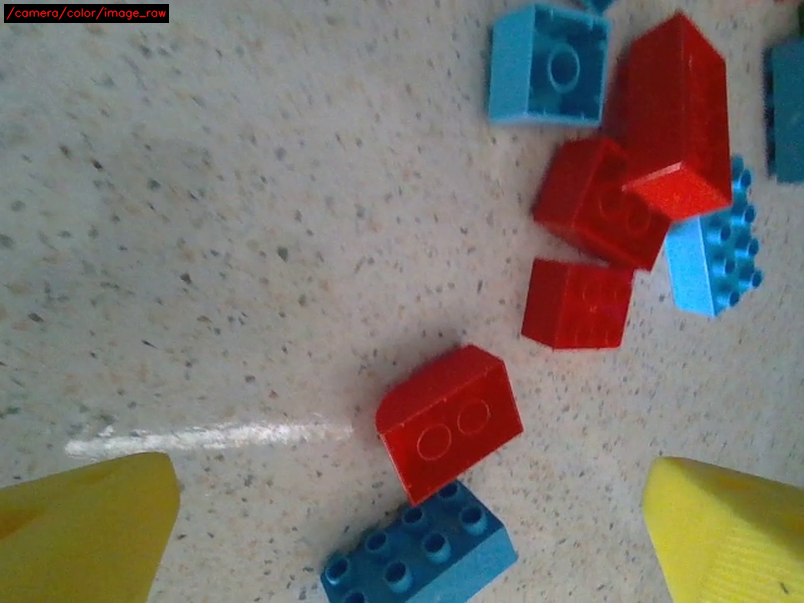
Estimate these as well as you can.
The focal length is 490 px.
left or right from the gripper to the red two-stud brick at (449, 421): Right.
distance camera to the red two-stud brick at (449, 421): 160 mm.
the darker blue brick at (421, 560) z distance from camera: 167 mm.
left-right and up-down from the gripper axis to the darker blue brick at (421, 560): 5 mm to the right and 82 mm down.
